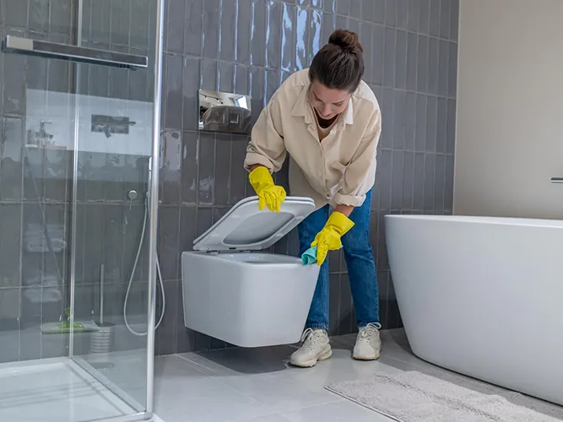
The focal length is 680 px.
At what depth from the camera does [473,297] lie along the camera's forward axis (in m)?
2.65

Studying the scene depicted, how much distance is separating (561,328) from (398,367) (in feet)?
2.57

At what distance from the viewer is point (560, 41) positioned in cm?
340

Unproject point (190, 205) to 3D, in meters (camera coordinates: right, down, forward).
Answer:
(-0.41, -0.02, 3.01)

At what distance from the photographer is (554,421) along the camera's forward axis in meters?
2.21

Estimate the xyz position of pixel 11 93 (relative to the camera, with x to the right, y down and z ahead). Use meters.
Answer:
(-0.81, -0.35, 2.01)

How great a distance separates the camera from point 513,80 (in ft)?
12.0

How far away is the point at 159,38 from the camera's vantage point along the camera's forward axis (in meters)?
2.10

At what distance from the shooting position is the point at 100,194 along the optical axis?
216 cm

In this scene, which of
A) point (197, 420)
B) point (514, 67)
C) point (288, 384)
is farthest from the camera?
point (514, 67)

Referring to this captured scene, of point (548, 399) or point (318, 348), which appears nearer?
point (548, 399)

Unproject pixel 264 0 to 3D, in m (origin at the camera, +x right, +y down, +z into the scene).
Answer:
(-0.08, -1.00, 3.20)

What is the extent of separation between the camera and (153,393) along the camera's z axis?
222 cm

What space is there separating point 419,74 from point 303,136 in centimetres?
132

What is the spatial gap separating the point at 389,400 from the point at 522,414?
44 centimetres

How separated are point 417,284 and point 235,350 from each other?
2.94 feet

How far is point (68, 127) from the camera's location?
7.05 ft

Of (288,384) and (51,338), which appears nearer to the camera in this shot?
(51,338)

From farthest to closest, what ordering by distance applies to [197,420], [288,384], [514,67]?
[514,67] → [288,384] → [197,420]

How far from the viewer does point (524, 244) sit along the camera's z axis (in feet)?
8.02

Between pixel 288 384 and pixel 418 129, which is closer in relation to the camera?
pixel 288 384

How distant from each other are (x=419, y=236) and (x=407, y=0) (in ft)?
5.17

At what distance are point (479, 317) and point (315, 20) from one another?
167 centimetres
